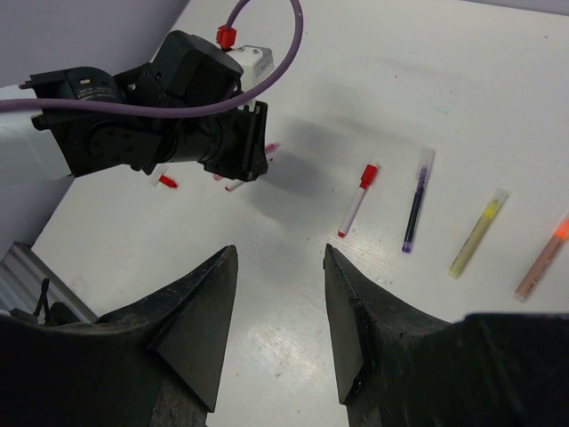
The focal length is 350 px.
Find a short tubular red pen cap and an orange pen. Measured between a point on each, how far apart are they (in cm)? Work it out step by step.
Short tubular red pen cap: pixel (370, 173), depth ≈ 46.9 cm
Orange pen: pixel (549, 253), depth ≈ 37.6 cm
Difference across the image ≈ 20.1 cm
Depth difference = 46.9 − 37.6 = 9.3 cm
Straight-line distance = √(difference across the image² + depth difference²) = √(20.1² + 9.3²) = 22.1 cm
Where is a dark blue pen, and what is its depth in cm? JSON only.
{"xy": [428, 155], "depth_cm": 46.0}
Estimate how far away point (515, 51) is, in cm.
46.0
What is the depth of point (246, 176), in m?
0.43
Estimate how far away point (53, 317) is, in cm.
57.8
